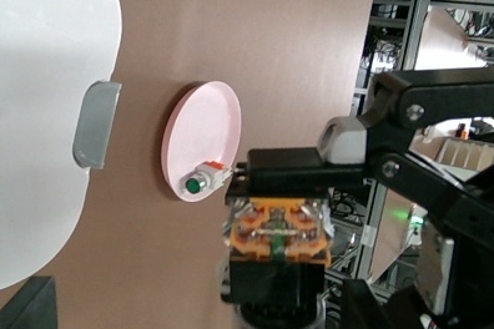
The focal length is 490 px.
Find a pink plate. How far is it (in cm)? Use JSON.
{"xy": [203, 128], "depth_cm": 72.8}
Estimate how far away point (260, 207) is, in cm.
17.3
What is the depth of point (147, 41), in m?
0.60
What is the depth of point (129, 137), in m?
0.60
